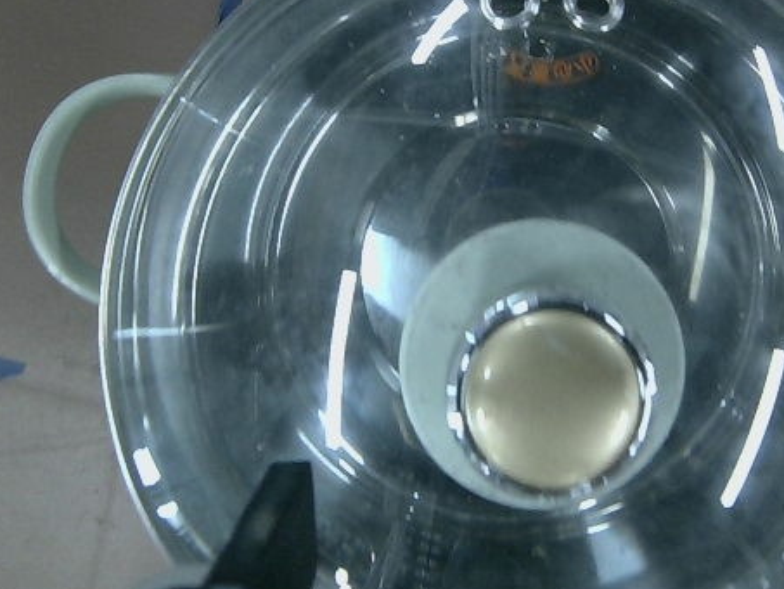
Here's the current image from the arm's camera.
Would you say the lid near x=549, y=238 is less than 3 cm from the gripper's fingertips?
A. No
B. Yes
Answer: A. No
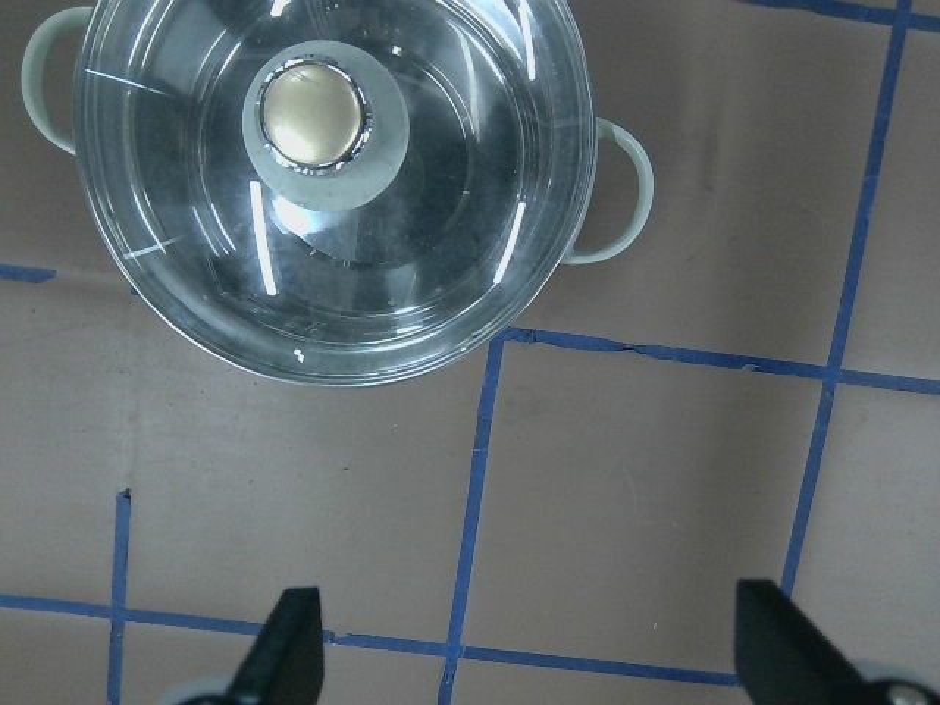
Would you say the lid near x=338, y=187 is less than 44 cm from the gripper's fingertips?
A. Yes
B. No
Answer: A. Yes
